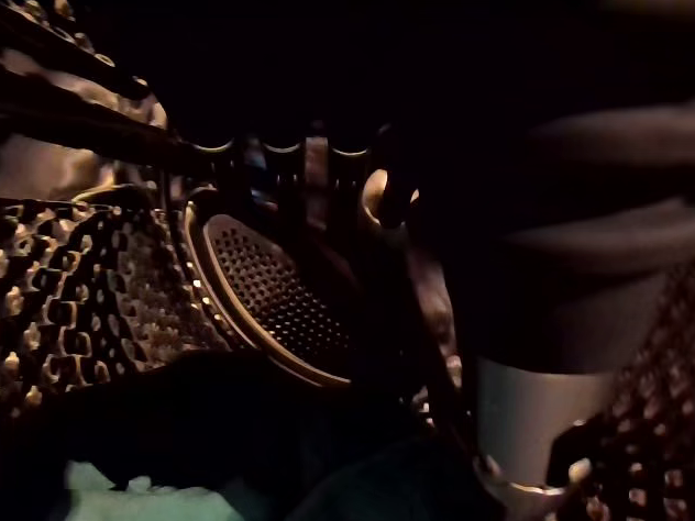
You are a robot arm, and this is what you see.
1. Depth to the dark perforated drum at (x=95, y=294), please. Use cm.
approx. 34.1 cm
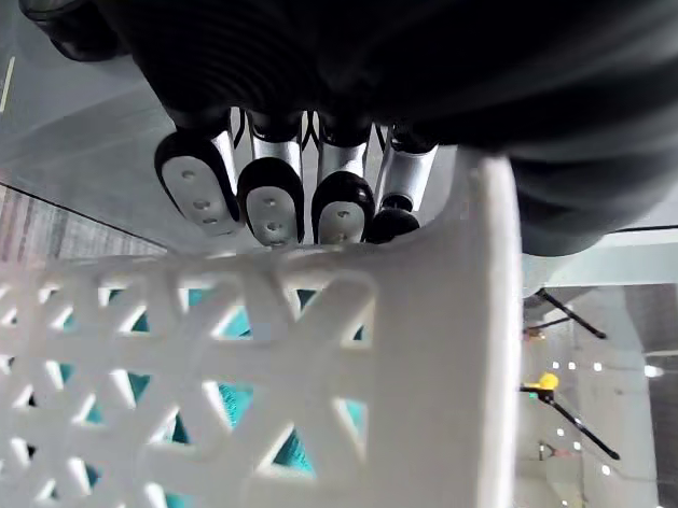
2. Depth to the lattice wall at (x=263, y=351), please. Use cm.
approx. 6.5 cm
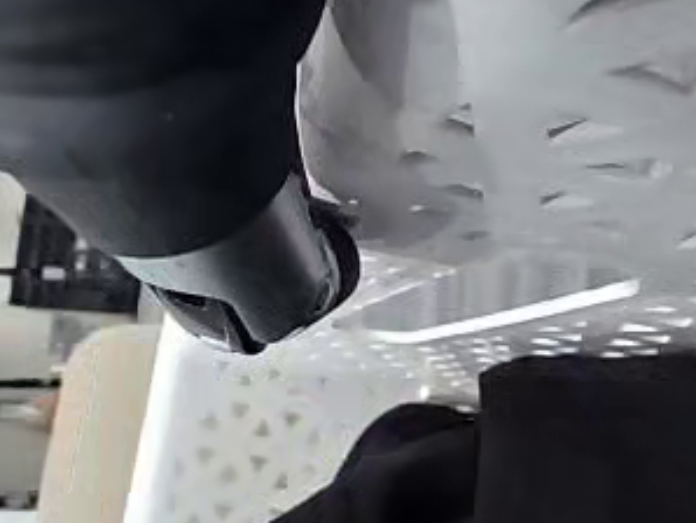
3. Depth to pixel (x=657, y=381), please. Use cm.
approx. 13.0 cm
